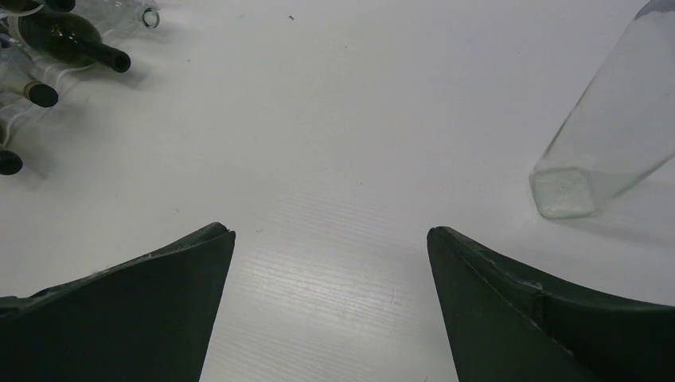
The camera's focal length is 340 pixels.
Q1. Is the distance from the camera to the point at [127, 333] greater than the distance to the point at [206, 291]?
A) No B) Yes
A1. A)

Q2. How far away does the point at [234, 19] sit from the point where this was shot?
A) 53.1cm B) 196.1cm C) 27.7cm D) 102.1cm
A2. A)

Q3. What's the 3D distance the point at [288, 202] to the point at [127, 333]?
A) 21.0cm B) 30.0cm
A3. B)

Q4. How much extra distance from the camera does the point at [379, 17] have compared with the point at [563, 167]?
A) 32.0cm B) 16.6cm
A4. B)

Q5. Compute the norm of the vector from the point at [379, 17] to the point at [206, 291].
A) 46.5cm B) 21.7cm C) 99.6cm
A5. A)

